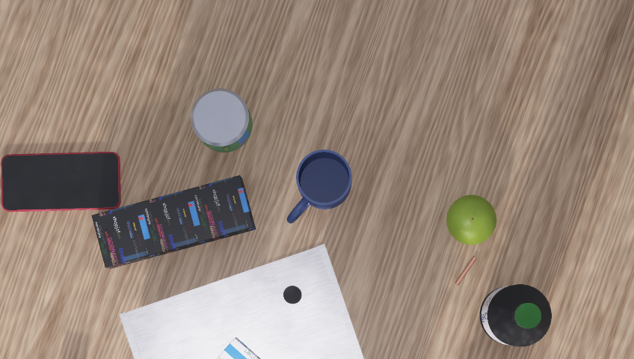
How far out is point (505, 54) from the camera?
2.778 metres

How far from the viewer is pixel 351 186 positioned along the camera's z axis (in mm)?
2730

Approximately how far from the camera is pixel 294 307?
8.237 feet

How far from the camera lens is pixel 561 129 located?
277.0cm

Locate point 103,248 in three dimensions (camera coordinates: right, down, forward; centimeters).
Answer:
(-27.3, 8.8, 269.9)

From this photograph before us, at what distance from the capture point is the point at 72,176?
9.079 feet

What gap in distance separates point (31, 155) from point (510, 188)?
2.063 ft

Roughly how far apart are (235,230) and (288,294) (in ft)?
0.760

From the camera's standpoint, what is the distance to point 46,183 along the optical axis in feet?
9.078

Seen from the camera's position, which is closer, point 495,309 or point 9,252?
point 495,309

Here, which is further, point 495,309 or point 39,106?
point 39,106

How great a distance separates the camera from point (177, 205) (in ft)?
8.864

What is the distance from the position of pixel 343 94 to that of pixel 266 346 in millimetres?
421

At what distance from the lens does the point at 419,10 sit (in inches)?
109.56

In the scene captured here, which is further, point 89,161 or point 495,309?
point 89,161

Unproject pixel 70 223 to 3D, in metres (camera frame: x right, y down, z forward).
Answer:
(-0.323, 0.057, 2.772)

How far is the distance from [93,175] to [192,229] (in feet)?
0.542
